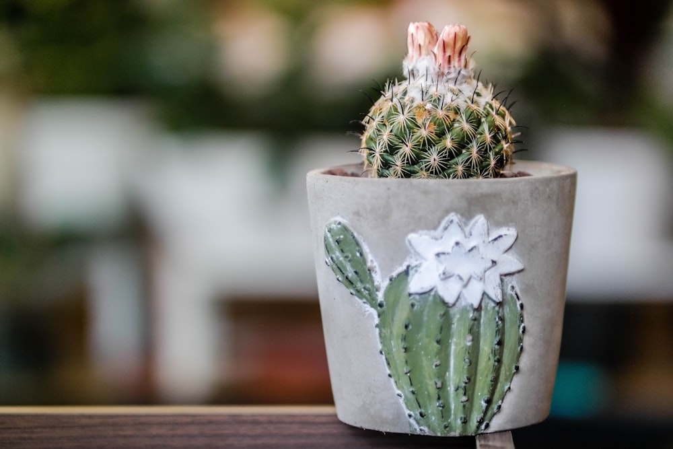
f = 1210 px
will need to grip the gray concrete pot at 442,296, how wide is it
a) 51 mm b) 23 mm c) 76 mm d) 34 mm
c
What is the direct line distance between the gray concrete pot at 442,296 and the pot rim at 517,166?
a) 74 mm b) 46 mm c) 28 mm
a
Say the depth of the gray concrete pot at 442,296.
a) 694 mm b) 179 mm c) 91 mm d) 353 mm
d
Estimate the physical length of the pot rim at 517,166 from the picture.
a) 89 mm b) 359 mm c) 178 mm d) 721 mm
a
